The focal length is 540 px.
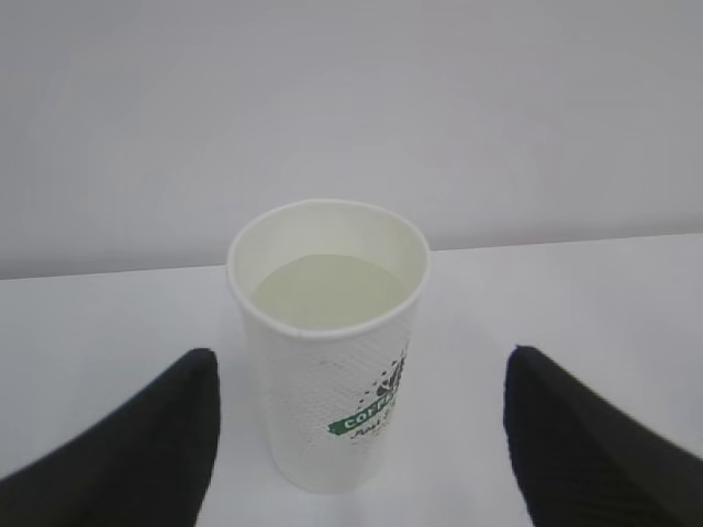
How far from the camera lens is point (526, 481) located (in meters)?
0.099

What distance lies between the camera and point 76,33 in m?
0.308

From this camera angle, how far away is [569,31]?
35.2 cm

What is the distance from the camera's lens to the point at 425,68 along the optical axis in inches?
13.86

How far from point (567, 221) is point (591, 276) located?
0.067 meters

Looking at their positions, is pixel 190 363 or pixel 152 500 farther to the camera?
pixel 190 363

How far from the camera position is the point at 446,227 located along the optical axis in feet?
1.428

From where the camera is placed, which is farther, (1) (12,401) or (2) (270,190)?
(2) (270,190)

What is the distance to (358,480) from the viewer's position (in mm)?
251

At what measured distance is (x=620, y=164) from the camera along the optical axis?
42.4 cm

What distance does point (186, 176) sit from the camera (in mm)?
372

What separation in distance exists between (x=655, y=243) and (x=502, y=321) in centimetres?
17.8

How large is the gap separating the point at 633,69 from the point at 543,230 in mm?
137

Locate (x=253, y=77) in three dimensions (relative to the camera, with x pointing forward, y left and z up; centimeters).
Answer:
(33.8, 6.1, 10.5)

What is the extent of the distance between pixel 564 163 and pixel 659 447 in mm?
370

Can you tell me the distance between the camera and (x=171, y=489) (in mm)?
86

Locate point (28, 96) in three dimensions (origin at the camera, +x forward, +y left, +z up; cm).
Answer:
(32.4, 19.2, 8.9)

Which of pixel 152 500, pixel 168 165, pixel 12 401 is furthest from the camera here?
pixel 168 165

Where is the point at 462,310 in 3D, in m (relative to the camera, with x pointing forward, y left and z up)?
(0.365, -0.075, -0.043)

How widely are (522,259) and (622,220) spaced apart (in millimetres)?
110

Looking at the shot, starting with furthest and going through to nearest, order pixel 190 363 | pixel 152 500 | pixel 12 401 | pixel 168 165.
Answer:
pixel 168 165, pixel 12 401, pixel 190 363, pixel 152 500

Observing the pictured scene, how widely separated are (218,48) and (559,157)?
0.258m
